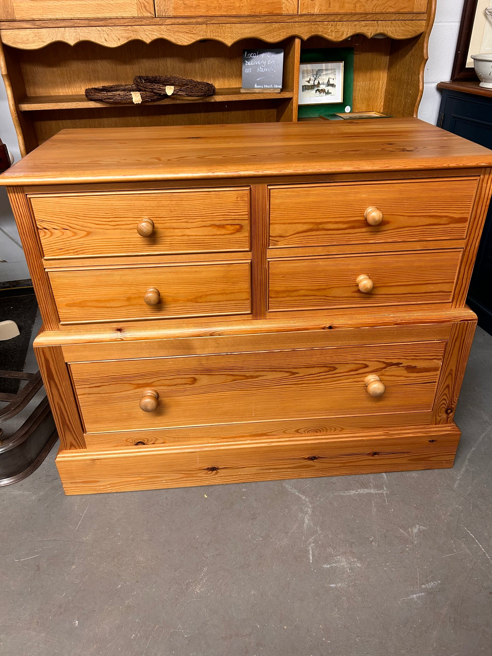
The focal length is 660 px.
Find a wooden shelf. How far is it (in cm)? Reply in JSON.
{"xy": [167, 101], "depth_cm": 199.1}
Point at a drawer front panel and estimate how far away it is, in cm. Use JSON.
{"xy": [256, 386], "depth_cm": 173.6}
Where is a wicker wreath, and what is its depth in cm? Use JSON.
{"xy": [175, 82], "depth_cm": 198.2}
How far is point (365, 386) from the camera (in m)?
1.768
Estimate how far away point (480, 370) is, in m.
2.229
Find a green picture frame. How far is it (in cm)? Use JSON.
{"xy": [346, 80], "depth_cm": 213.2}
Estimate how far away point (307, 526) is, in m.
1.703
